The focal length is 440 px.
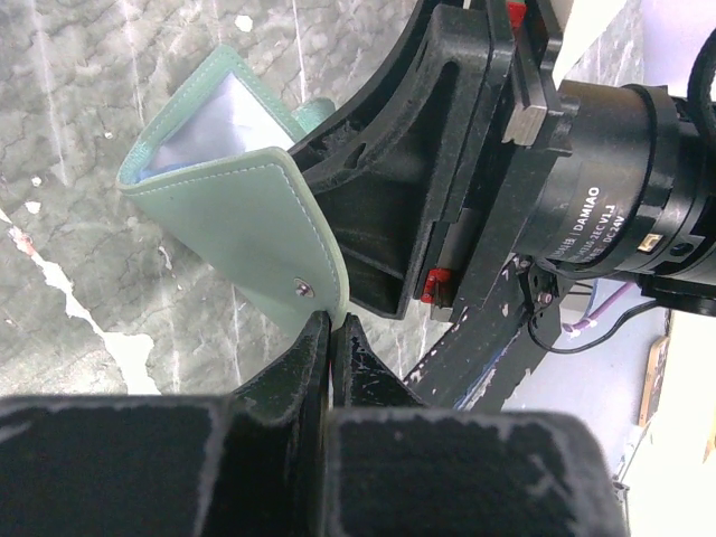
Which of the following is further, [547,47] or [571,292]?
[571,292]

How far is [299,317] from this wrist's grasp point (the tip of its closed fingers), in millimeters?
27

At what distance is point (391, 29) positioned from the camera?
0.790 feet

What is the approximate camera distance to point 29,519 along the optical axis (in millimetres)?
29

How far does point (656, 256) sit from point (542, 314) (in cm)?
27.9

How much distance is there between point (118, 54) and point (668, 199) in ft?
0.610

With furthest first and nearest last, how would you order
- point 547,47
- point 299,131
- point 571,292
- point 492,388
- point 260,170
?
1. point 571,292
2. point 492,388
3. point 299,131
4. point 260,170
5. point 547,47

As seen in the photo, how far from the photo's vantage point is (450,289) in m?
0.149

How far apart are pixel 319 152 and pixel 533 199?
8.3 centimetres

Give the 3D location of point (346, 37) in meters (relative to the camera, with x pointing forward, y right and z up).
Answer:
(0.222, -0.005, 0.119)

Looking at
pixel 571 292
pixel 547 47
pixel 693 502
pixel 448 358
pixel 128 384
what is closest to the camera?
pixel 547 47

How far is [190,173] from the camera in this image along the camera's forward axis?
129 mm

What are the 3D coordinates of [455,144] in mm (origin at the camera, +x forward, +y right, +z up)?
(101, 23, 29)

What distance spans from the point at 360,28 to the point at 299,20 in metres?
0.039

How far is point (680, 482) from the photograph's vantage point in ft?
2.584

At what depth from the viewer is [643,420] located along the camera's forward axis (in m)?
0.730

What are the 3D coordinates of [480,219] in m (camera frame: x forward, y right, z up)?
(0.124, 0.035, 0.015)

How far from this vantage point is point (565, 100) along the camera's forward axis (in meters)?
0.091

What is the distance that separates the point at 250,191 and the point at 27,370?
4.31 inches

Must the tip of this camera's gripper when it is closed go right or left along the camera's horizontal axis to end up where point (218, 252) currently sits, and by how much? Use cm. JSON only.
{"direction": "left", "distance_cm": 5.2}

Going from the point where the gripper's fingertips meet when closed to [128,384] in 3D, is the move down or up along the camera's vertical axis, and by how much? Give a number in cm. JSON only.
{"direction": "down", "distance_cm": 2.7}

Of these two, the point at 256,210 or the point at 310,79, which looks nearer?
the point at 256,210

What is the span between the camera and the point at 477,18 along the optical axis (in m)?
0.094

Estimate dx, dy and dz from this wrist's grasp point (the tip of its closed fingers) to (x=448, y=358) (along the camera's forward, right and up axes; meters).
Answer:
(0.175, 0.066, -0.046)

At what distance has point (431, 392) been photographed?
1.037ft

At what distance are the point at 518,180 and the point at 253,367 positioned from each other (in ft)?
0.521

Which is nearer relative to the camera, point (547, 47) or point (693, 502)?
point (547, 47)
